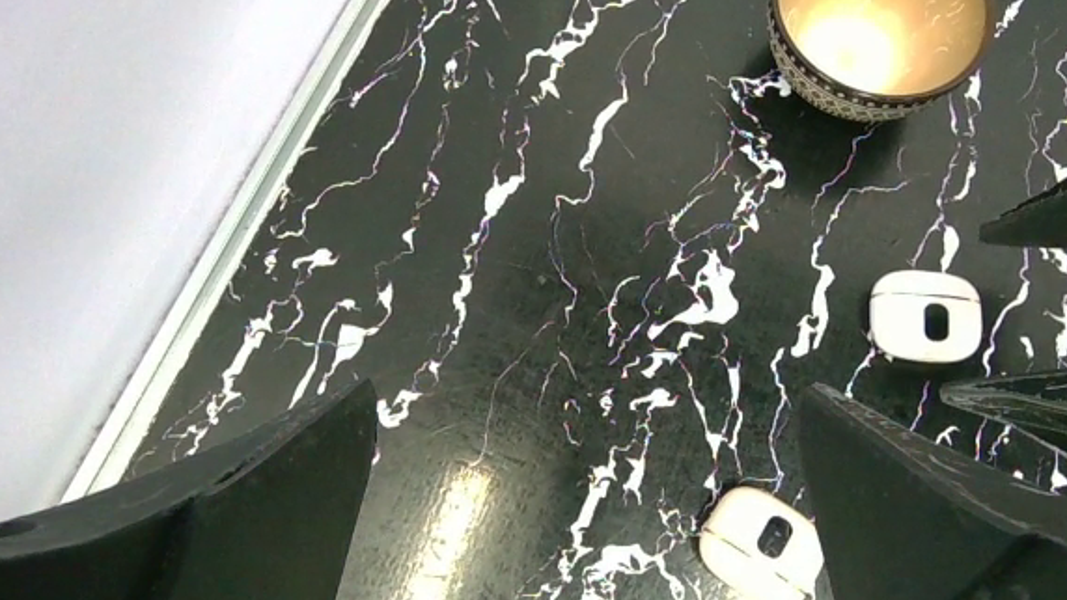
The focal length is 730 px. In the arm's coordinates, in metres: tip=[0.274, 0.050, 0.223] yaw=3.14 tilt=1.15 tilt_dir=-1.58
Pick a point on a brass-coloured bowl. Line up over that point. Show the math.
Brass-coloured bowl: at (879, 0)
Where the gripper would land: (583, 464)
Gap right in the picture ≈ 0.159 m
Gap up in the picture ≈ 0.245 m
Picture right, in the arm's axes = (cos(yaw), sin(yaw)) = (cos(3.14), sin(3.14)) = (-1.000, 0.002)
Picture up, in the arm's axes = (-sin(yaw), cos(yaw)) = (-0.002, -1.000)
Move = gap right × picture right + gap up × picture up = 0.159 × (-1.000, 0.002) + 0.245 × (-0.002, -1.000) = (-0.159, -0.245) m
Goal = tip + move = (0.274, 0.050) + (-0.159, -0.245) = (0.115, -0.195) m
Length of the move = √((-0.159)² + (-0.245)²) = 0.292 m
Already lined up (within 0.02 m)? 0.292 ≥ 0.02, so no
